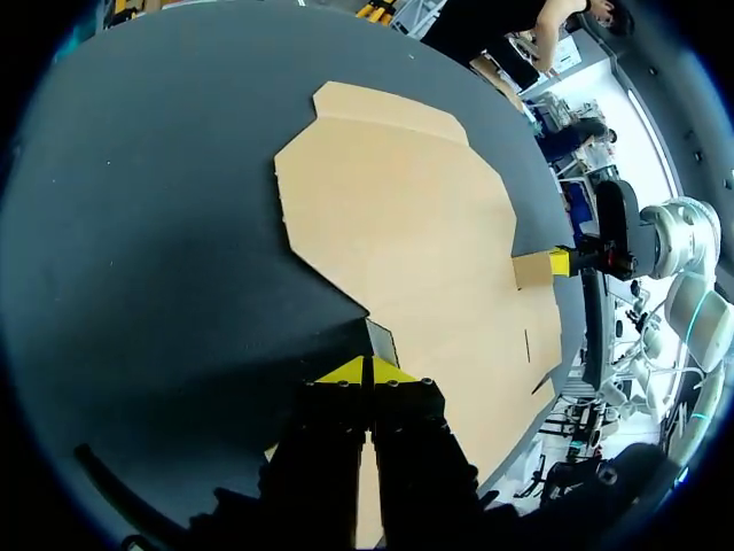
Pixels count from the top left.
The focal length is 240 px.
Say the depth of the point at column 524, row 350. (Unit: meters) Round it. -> approx. 0.22 meters
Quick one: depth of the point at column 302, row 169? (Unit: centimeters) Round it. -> approx. 13 centimeters
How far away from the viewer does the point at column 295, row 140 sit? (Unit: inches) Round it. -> approx. 5 inches
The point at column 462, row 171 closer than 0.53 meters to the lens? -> yep
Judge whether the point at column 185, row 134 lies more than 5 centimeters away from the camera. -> yep
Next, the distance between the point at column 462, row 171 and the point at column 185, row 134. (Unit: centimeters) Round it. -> approx. 24 centimeters
